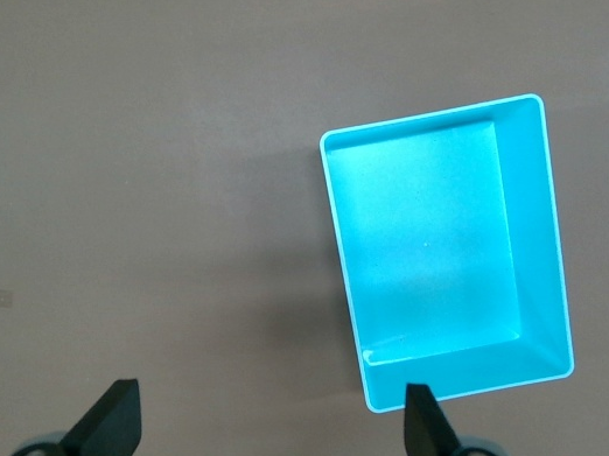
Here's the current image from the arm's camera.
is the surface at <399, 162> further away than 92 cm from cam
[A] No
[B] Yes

A

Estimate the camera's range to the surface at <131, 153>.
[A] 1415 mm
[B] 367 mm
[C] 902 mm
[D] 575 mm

D

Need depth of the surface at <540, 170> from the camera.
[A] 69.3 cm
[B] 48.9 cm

B

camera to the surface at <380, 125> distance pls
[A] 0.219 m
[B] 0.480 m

B

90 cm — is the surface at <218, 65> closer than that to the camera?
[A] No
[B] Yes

B

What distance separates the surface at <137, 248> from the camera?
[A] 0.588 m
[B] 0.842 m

A

